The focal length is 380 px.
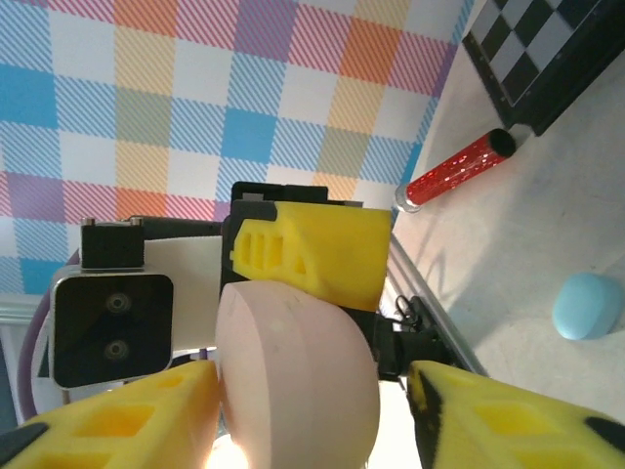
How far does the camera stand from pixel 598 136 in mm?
347

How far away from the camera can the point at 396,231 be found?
0.722 metres

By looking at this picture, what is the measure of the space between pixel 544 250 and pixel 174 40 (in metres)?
0.579

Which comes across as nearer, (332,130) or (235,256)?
(235,256)

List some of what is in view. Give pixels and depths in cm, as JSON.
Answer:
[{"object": "round pale-pink plastic case", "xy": [293, 371], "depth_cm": 7.0}]

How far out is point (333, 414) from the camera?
0.229 ft

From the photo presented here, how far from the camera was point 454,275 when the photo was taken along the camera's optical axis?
0.532 m

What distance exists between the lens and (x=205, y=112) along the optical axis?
2.104 feet

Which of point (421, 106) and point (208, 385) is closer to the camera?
point (208, 385)

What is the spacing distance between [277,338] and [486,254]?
18.04 inches

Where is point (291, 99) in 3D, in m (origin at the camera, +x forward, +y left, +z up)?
(0.650, 0.028, 0.232)

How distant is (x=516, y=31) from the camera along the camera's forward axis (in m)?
0.408

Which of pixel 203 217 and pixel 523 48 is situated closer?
pixel 523 48

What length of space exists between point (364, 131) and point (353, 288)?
644 millimetres

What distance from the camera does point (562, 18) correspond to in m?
0.350

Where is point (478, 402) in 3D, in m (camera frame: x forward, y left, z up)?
(0.069, -0.031, -0.030)

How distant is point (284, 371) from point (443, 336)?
1.678 feet

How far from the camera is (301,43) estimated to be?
61.0 cm
